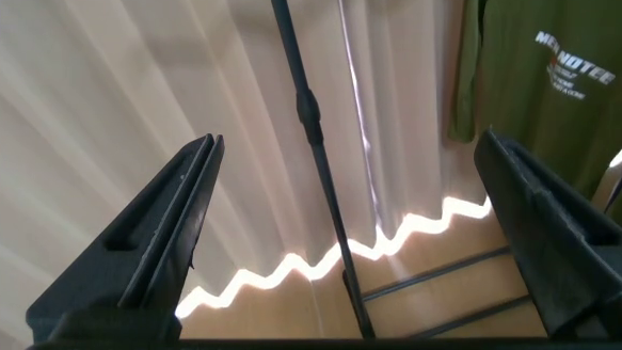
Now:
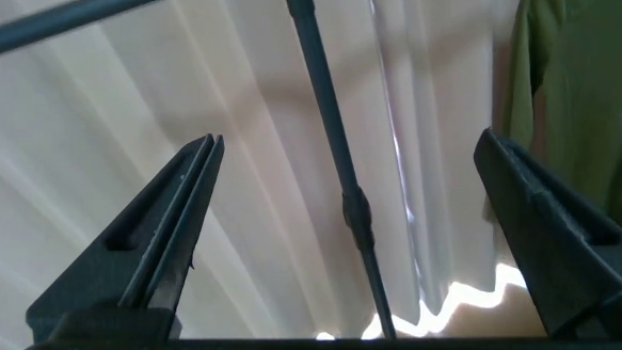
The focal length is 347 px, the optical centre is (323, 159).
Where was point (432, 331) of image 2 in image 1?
[387, 254]
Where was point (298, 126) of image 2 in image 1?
[267, 54]
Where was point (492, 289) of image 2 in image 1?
[439, 217]
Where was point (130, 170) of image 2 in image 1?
[119, 87]
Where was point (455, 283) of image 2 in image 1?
[408, 214]
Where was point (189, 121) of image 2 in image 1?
[171, 44]
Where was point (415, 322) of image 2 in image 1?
[371, 246]
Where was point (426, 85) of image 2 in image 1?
[378, 22]
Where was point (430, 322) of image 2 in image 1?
[385, 246]
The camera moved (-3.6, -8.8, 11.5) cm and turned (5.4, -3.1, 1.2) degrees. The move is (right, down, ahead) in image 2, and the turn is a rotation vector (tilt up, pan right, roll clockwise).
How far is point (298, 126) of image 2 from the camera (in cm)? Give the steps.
Same point in image 1: (267, 54)
Lens distortion: small
With the camera's turn undone = (267, 54) rotated by (-5.4, 3.1, -1.2) degrees = (285, 90)
Parallax in y = 90 - 126 = -36 px
Pixels from centre = 90 - 159 = -69 px
Depth = (focal length · move down - pixels from centre · move ahead) / parallax = (347 · (-8.8) - (-69) · 11.5) / (-36) = (-3053.6 - (-793.5)) / (-36) = -2260.1 / (-36) = 62.8 cm
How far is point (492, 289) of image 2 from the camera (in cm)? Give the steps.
Same point in image 1: (439, 217)
Lens distortion: small
With the camera's turn undone = (439, 217) rotated by (-5.4, 3.1, -1.2) degrees = (465, 250)
Parallax in y = 250 - 289 = -39 px
Pixels from centre = 250 - 159 = 91 px
Depth = (focal length · move down - pixels from centre · move ahead) / parallax = (347 · (-8.8) - 91 · 11.5) / (-39) = (-3053.6 - 1046.5) / (-39) = -4100.1 / (-39) = 105.1 cm
